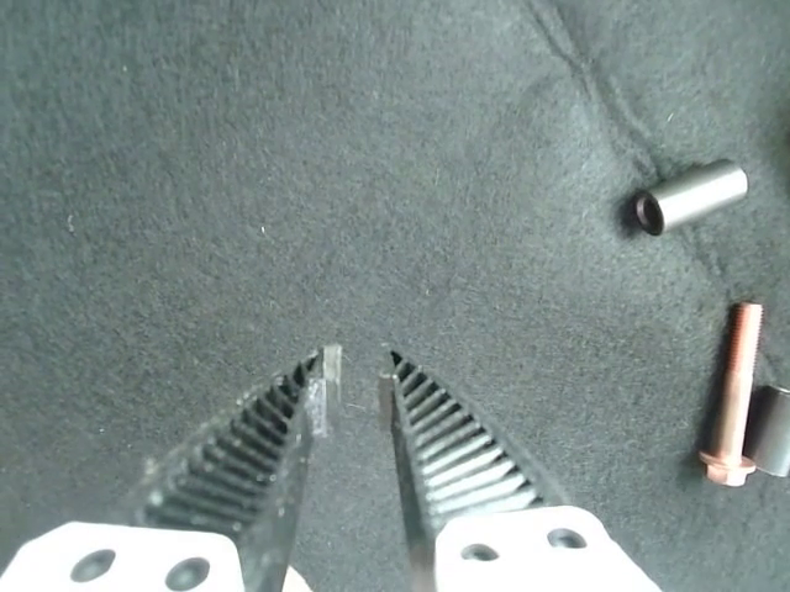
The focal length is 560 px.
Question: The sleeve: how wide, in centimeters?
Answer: 1.6 cm

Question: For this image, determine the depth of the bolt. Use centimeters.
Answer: 21.1 cm

